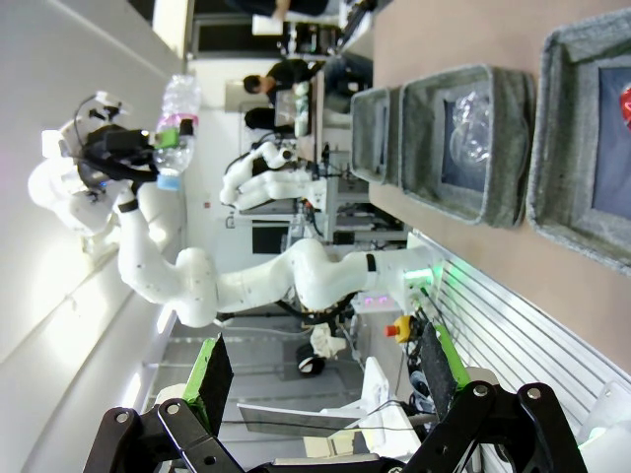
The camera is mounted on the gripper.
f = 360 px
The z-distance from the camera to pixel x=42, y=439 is 143.2 cm.
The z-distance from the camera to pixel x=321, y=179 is 245.0 cm.
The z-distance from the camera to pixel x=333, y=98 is 239.6 cm.
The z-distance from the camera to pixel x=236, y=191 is 250.4 cm.
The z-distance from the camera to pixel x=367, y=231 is 262.4 cm.
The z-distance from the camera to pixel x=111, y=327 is 277.8 cm.
